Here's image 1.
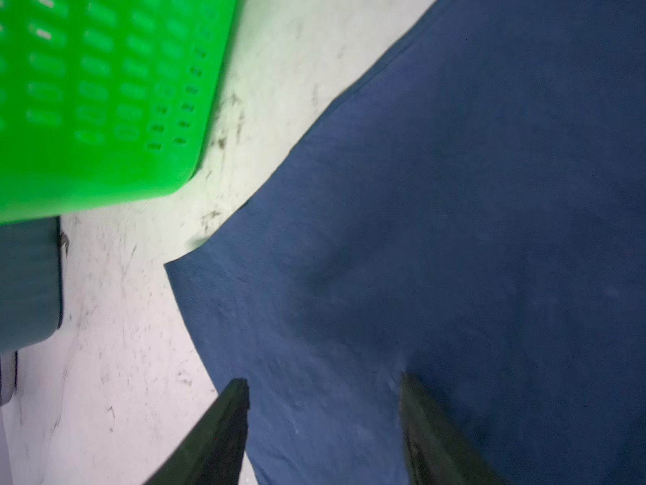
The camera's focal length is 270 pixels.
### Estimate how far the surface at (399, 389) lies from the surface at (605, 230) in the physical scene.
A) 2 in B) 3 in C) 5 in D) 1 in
B

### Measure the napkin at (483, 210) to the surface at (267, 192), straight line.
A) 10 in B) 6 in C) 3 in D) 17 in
C

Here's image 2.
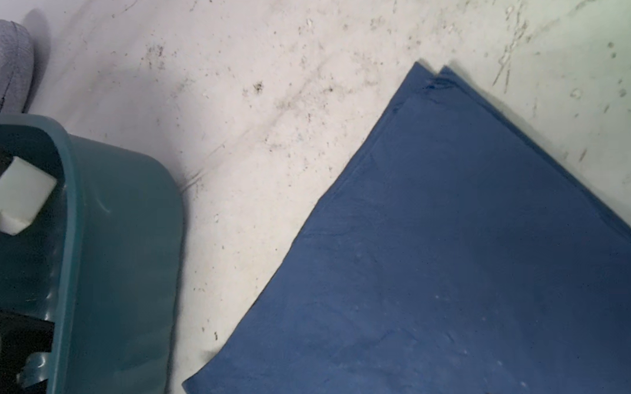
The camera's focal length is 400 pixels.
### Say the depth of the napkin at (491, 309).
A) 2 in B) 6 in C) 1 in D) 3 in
B

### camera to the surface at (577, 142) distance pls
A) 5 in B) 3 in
A

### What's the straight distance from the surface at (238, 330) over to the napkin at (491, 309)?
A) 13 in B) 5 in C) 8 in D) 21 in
B

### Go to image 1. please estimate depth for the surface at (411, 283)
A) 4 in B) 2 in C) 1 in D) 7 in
A

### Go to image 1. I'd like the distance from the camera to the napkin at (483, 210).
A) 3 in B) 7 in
A

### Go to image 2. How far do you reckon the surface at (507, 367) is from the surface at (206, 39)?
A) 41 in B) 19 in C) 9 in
C

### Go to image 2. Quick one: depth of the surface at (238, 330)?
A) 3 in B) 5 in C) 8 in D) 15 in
C

